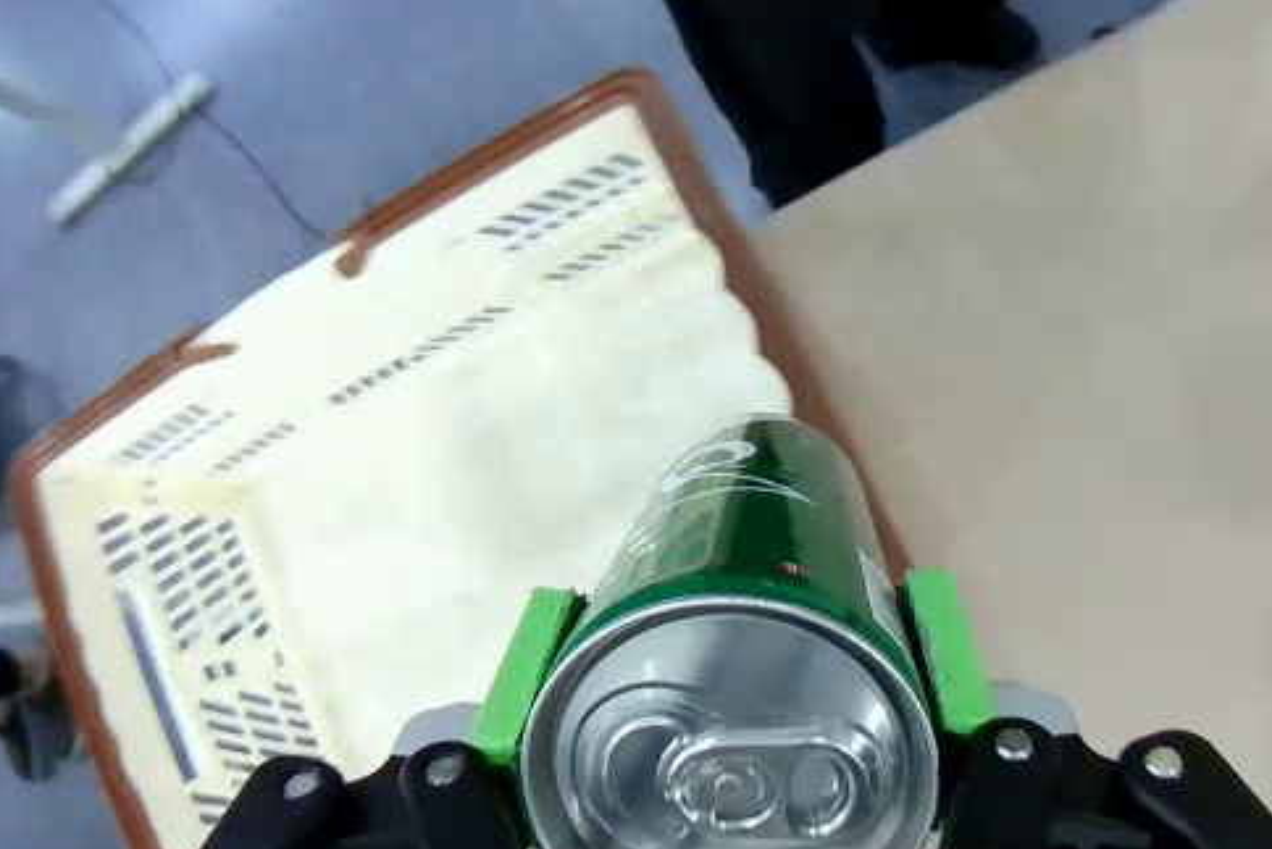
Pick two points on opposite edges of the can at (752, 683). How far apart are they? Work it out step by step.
Actual size ≈ 4.8 cm
Edge pixels: (522, 753), (905, 638)
Apparent size = √((905 − 522)² + (753 − 638)²) = 400 px
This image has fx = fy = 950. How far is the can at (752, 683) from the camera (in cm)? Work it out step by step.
Depth = focal length × actual size / apparent size = 950 × 4.8 / 400 = 11.4 cm
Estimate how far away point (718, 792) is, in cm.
10.7
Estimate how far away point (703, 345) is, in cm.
54.2
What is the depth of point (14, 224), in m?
1.709
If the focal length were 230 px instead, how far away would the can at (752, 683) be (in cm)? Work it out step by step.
Depth = focal length × actual size / apparent size = 230 × 4.8 / 400 = 2.8 cm
